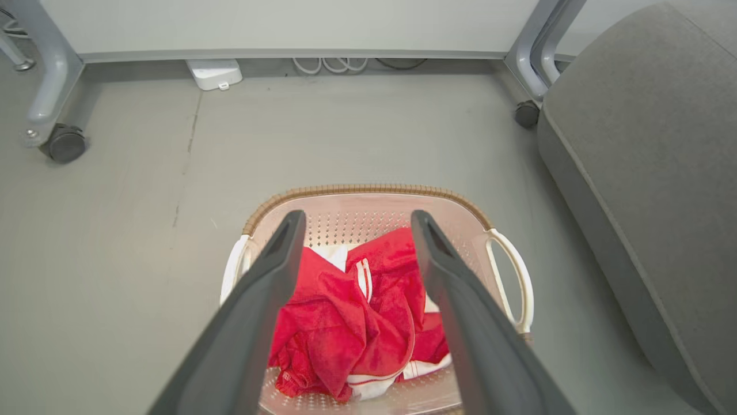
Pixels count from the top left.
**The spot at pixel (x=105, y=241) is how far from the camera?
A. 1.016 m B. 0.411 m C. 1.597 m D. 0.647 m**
B. 0.411 m

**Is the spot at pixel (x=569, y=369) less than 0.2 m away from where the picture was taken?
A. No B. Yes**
A. No

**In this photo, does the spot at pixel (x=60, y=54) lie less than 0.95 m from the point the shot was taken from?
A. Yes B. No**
A. Yes

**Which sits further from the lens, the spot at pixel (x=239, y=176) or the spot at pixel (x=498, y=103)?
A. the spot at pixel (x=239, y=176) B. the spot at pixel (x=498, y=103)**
B. the spot at pixel (x=498, y=103)

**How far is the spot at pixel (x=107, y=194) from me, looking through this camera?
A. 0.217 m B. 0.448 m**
B. 0.448 m

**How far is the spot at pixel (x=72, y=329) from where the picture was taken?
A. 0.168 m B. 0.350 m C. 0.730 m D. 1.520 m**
B. 0.350 m

